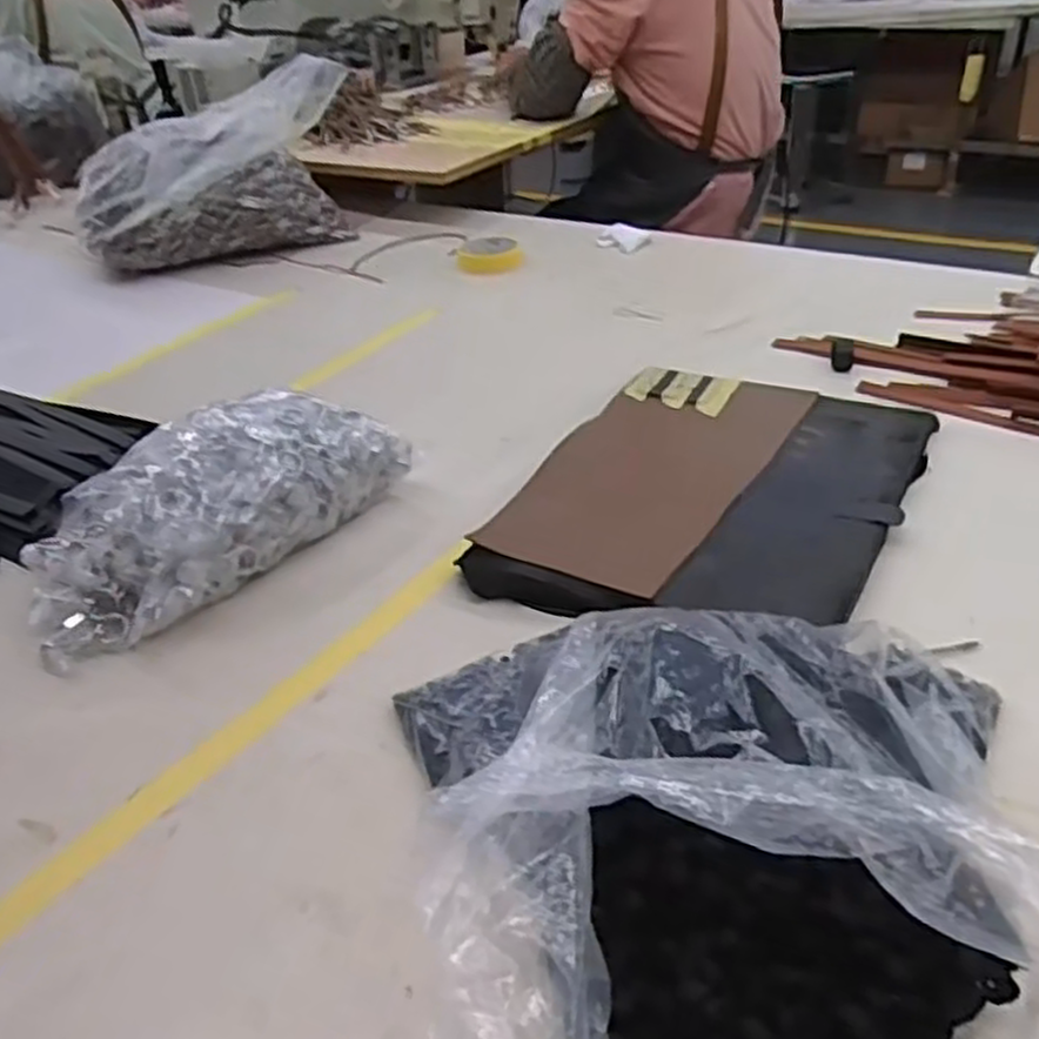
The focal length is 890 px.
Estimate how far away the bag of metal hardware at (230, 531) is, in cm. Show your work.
Edge pixels: (42, 664), (405, 442)
True size: about 31.2 cm
Size in the image = sqrt((405 - 42)^2 + (664 - 442)^2) = 426 px
Distance = focal length * true size / size in the image = 890 * 31.2 / 426 = 65.2 cm
